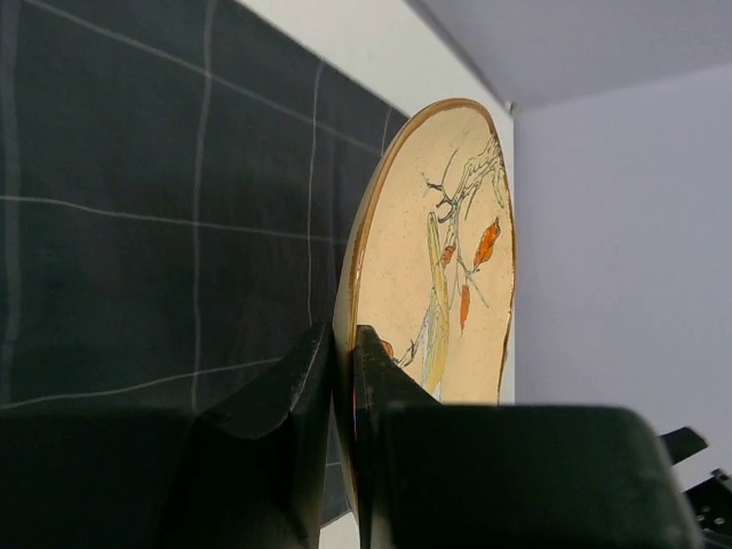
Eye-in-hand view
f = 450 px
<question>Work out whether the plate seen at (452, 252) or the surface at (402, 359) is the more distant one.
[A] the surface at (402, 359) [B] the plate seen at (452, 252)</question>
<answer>B</answer>
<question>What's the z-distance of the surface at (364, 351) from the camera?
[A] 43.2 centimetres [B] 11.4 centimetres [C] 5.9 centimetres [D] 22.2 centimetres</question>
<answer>B</answer>
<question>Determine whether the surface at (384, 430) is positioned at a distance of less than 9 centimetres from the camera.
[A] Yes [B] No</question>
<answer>A</answer>
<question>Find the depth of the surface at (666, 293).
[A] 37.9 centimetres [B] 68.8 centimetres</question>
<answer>B</answer>
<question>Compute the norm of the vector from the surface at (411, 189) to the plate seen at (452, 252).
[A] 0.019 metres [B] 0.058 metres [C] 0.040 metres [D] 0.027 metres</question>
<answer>B</answer>
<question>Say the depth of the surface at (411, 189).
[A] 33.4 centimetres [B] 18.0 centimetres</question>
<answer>B</answer>
